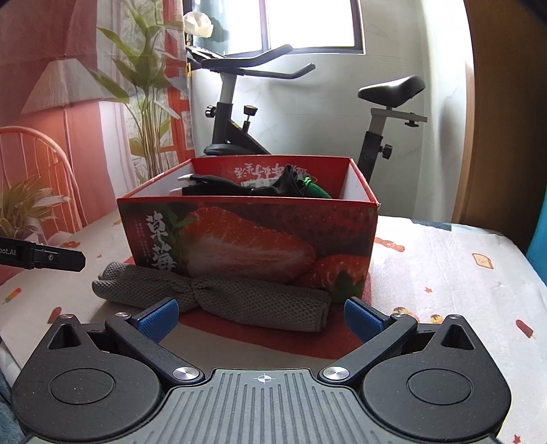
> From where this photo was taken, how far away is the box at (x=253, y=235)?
Roughly 26.8 cm
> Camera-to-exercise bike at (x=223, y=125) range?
Roughly 96.3 cm
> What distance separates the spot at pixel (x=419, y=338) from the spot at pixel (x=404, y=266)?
Roughly 31.1 cm
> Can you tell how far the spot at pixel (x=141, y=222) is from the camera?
Roughly 29.5 cm
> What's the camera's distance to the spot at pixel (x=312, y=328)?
Roughly 24.3 cm
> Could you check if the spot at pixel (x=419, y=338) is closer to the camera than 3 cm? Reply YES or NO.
NO
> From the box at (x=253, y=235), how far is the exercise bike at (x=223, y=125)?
Roughly 84.5 cm
